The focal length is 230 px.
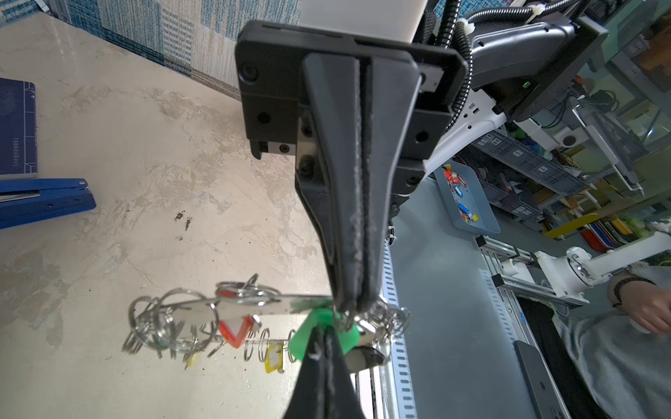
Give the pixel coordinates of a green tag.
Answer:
[304, 339]

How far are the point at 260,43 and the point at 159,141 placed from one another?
1.539ft

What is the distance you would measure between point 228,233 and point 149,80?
1.283 ft

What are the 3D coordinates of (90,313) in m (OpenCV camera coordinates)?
(-0.282, 0.128, 0.286)

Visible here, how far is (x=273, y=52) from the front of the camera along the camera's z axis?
92mm

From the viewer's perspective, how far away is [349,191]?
0.071 metres

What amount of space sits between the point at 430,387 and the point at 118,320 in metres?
0.505

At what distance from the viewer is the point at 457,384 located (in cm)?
45.9

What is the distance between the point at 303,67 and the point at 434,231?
711mm

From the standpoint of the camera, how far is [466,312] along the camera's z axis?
574 mm

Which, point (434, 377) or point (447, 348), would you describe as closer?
point (434, 377)

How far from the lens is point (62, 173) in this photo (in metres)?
0.353

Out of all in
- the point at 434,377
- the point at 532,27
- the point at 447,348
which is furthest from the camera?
the point at 447,348

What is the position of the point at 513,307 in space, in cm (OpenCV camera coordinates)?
(54.5, 28.0, 66.8)

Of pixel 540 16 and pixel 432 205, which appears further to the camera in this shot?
pixel 432 205

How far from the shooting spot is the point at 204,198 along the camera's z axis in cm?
43.3

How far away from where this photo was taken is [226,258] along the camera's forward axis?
0.394 m

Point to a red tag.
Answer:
(236, 331)

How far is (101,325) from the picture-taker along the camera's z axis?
0.285m
